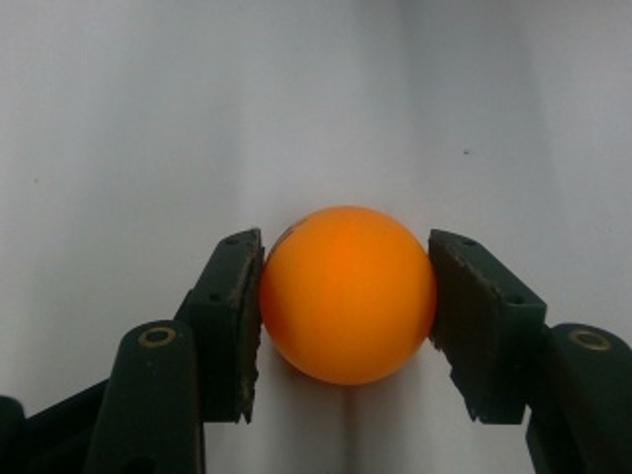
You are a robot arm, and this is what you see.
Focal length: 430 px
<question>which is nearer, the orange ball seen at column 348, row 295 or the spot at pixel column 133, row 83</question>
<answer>the orange ball seen at column 348, row 295</answer>
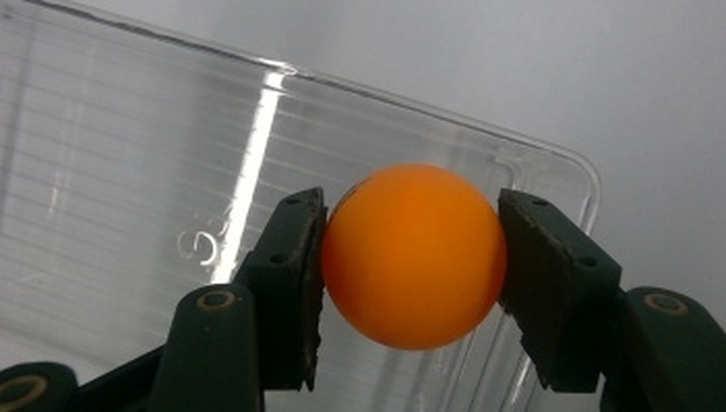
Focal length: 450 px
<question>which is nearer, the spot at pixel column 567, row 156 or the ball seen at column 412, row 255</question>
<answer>the ball seen at column 412, row 255</answer>
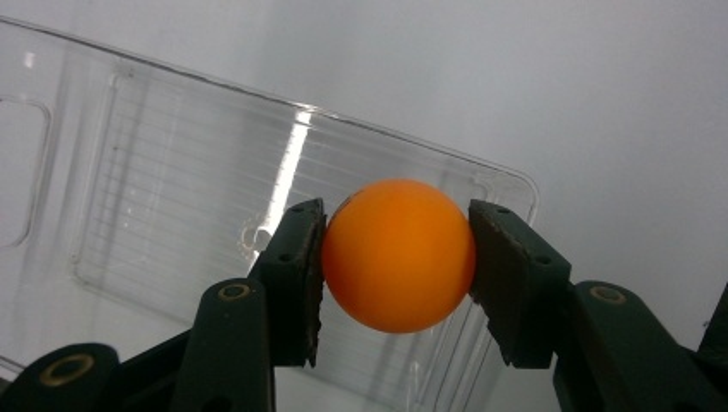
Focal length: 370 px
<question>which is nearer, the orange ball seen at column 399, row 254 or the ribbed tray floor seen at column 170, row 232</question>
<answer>the orange ball</answer>
